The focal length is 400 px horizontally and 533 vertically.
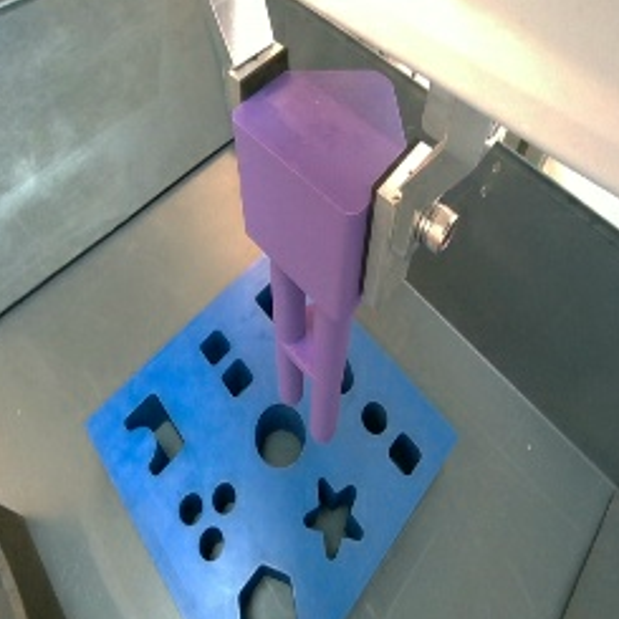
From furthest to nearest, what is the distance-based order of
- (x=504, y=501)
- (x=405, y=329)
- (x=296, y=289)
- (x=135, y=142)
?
(x=135, y=142), (x=405, y=329), (x=504, y=501), (x=296, y=289)

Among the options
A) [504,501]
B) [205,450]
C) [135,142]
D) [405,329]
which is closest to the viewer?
[205,450]

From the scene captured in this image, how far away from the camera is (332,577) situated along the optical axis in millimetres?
291

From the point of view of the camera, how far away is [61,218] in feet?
1.495

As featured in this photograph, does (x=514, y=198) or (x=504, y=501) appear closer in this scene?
(x=514, y=198)

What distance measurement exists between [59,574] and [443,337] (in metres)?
0.405

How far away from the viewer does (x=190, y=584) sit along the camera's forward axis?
0.932 feet

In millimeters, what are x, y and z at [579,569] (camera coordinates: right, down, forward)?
(235, 170, 348)

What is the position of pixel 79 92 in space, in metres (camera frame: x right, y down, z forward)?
(-0.263, -0.187, 0.438)

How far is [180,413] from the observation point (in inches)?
13.29

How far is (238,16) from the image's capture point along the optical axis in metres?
0.127

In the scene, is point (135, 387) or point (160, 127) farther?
point (160, 127)

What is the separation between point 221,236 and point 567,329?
37.2 centimetres

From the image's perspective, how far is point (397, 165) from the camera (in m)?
0.111

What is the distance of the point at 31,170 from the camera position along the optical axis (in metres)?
0.434

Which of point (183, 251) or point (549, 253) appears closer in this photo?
point (549, 253)

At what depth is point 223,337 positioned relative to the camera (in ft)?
1.225

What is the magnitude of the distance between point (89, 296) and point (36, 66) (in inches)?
7.46

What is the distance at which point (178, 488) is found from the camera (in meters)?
0.311

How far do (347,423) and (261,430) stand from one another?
0.077 meters

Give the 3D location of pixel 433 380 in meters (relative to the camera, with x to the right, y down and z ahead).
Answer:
(0.130, 0.056, 0.417)

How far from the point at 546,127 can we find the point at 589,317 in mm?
319

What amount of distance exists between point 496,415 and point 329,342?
0.311 metres
